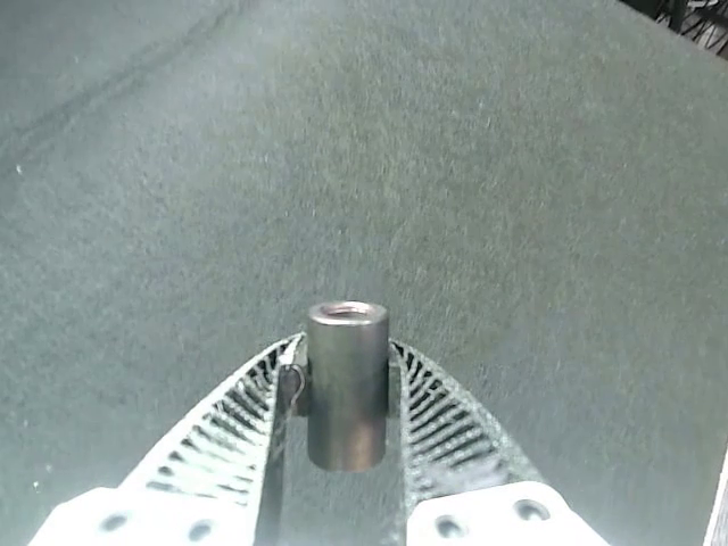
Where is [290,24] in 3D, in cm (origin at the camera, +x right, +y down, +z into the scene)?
(-3.7, -12.9, 27.9)

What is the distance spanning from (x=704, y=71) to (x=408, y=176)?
0.225m

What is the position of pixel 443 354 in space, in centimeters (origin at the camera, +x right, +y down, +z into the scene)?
(3.4, 3.6, 21.0)

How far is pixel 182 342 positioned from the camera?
192 millimetres

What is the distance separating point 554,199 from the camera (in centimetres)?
25.5

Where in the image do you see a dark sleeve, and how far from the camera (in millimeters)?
[347,393], 118 millimeters

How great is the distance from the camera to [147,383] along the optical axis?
0.609ft

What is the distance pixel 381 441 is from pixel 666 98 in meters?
0.288

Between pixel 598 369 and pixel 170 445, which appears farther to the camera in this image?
pixel 598 369

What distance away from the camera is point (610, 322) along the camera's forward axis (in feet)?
0.757

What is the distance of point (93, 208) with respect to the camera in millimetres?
209

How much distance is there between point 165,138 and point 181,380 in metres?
0.110

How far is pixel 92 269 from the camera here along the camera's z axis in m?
0.198

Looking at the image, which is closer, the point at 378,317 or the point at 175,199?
the point at 378,317

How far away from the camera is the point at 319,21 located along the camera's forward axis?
285 millimetres

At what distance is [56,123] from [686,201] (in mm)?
307

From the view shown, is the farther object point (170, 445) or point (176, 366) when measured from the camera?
point (176, 366)

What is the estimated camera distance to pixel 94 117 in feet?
0.752
